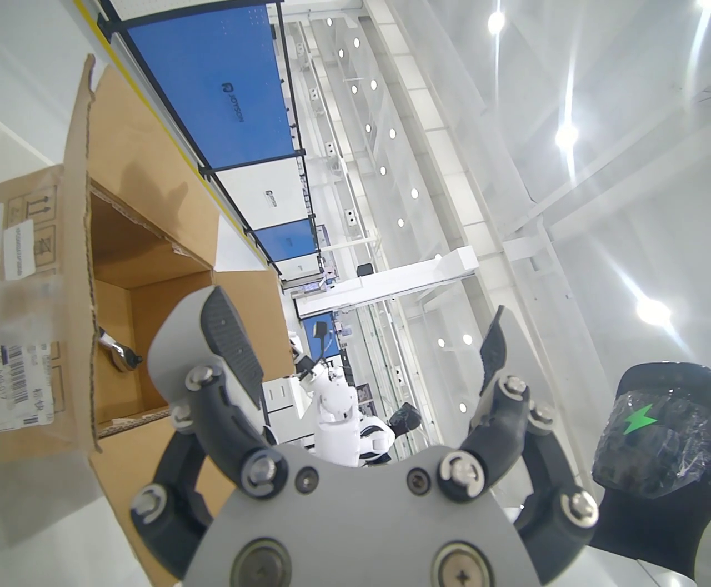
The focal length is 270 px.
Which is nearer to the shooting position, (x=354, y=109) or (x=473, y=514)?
(x=473, y=514)

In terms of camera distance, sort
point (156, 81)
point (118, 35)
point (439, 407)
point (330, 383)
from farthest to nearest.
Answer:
point (439, 407), point (156, 81), point (118, 35), point (330, 383)

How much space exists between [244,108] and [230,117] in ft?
0.51

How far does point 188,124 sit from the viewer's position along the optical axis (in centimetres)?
220.2

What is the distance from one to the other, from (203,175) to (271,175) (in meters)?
0.72

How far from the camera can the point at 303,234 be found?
4.36 meters

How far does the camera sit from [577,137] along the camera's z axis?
3562mm

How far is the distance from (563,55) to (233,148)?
453.7cm

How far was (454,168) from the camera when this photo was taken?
5421mm

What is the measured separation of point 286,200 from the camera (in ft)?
11.54

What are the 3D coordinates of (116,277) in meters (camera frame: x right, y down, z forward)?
(-0.399, -0.026, 0.410)

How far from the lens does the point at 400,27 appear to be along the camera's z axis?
5782mm

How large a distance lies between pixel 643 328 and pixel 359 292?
15.833 feet

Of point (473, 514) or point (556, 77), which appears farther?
point (556, 77)

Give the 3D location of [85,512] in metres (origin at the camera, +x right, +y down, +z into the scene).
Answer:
(-0.340, 0.269, 0.286)

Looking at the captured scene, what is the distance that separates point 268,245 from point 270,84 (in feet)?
8.51

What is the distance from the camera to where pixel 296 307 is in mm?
6358

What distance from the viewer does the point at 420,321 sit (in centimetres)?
730.1

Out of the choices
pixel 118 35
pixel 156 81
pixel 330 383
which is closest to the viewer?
pixel 330 383

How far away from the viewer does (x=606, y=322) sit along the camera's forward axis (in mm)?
3863

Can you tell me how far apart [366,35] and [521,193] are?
5.88 metres

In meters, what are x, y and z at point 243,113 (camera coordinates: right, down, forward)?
(-1.045, -1.580, 2.258)

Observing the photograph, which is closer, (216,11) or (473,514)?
(473,514)
